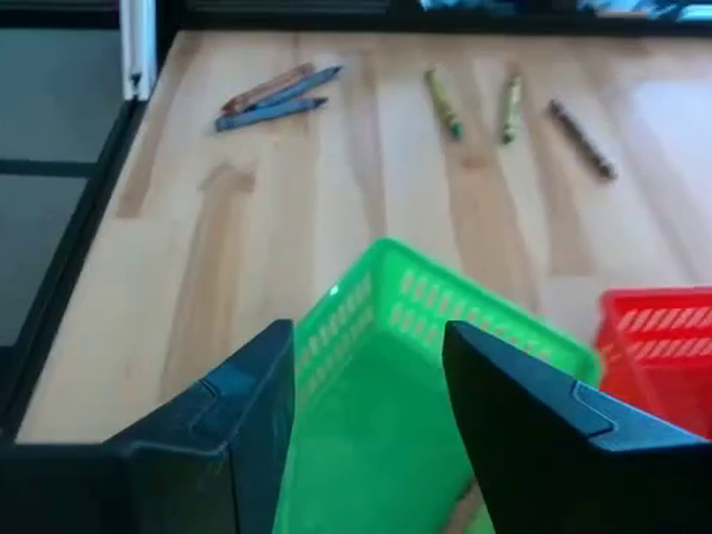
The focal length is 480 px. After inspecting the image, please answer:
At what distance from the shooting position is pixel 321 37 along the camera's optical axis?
450 millimetres

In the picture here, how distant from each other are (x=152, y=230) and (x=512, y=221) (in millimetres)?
235

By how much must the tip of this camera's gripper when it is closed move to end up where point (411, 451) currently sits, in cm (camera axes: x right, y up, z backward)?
(2.1, -7.0, -12.4)

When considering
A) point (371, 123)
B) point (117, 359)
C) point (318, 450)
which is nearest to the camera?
point (318, 450)

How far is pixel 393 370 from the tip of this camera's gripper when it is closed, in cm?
15.2

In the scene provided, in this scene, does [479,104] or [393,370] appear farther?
[479,104]

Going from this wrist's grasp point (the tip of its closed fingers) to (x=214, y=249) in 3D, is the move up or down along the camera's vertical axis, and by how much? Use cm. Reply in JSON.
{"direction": "up", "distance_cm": 2.9}

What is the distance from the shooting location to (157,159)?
0.343 m

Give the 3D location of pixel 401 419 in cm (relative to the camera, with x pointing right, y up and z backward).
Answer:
(2.2, -7.5, -24.2)

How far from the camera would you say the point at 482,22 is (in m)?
0.458

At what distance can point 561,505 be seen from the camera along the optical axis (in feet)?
0.217

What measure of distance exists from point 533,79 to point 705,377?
277mm

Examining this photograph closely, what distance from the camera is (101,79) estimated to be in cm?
41.7

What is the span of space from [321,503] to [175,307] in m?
0.133

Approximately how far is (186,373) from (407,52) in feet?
1.126

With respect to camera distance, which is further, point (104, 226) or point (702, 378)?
point (104, 226)

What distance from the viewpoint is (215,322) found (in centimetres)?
26.9

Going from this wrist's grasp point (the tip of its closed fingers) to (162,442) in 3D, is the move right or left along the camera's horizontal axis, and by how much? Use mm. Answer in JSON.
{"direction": "left", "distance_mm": 28}

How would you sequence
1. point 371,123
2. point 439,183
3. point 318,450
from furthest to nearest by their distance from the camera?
point 371,123, point 439,183, point 318,450

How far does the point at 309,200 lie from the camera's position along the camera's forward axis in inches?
12.84

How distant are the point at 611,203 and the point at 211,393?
1.113 feet

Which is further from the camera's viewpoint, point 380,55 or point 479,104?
point 380,55

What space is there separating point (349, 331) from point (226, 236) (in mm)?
110

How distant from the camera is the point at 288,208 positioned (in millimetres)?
322

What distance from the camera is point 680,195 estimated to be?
0.347m

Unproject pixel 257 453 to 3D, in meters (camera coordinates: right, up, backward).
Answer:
(-0.014, -0.027, -0.069)

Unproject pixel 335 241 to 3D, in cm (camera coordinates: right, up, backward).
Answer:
(-1.3, 1.7, -30.7)
